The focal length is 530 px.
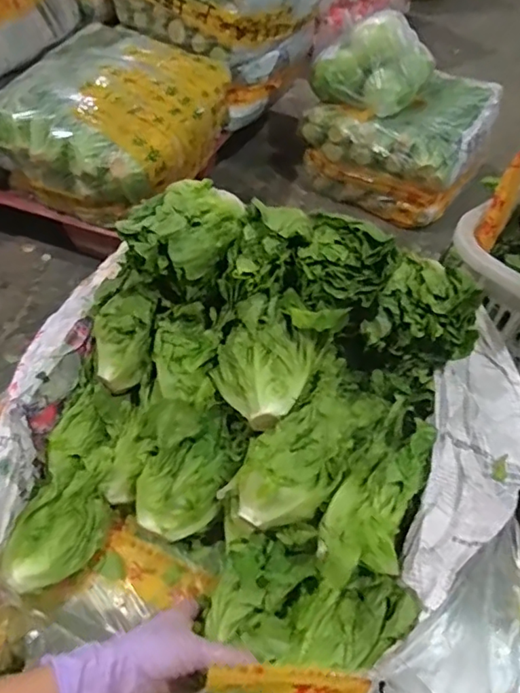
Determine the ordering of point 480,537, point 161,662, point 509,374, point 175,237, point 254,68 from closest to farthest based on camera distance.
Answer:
point 161,662
point 480,537
point 175,237
point 509,374
point 254,68

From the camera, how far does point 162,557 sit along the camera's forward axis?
59.0cm

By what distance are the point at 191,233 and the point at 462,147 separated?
104.2 cm

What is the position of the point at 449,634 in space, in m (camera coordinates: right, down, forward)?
(0.152, 0.233, 0.446)

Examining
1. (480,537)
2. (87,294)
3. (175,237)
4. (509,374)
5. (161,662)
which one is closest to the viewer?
(161,662)

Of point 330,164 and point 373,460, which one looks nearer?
point 373,460

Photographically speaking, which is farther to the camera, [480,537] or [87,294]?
[87,294]

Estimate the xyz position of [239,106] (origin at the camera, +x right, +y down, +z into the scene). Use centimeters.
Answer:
(-5.4, -63.8, 140.5)

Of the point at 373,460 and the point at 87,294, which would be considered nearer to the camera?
the point at 373,460

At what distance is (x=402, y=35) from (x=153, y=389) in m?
1.263

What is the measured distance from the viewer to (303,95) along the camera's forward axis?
2080mm

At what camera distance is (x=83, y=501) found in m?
0.581

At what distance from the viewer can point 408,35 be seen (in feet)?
4.643

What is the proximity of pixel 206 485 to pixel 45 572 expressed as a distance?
0.605ft

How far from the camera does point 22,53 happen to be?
1128 millimetres

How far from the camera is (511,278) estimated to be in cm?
74.5

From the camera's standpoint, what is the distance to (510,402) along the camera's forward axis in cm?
61.3

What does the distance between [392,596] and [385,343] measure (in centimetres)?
24.4

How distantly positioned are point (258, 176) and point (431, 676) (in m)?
1.429

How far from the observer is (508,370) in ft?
2.066

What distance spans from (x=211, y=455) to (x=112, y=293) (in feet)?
0.745

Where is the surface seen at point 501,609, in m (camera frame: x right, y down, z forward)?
(0.220, 0.240, 0.505)

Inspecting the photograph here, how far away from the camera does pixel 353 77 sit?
141.8 cm
